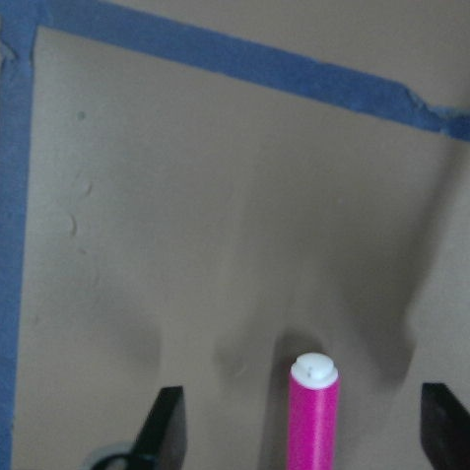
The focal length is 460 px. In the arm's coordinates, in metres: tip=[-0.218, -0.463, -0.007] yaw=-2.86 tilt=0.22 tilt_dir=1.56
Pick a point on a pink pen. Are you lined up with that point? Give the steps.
Pink pen: at (314, 378)
Spot straight below the gripper: (300, 401)
Gap right in the picture ≈ 0.005 m
Gap up in the picture ≈ 0.016 m
Picture right, in the arm's axes = (cos(yaw), sin(yaw)) = (cos(-2.86), sin(-2.86)) = (-0.961, -0.278)
Picture up, in the arm's axes = (-sin(yaw), cos(yaw)) = (0.278, -0.961)
Move = gap right × picture right + gap up × picture up = 0.005 × (-0.961, -0.278) + 0.016 × (0.278, -0.961) = (0.000, -0.017) m
New position = tip + move = (-0.218, -0.463) + (0.000, -0.017) = (-0.218, -0.480) m
Distance to move = √(0.000² + (-0.017)²) = 0.017 m
Lined up (within 0.02 m)? 0.017 < 0.02, so yes
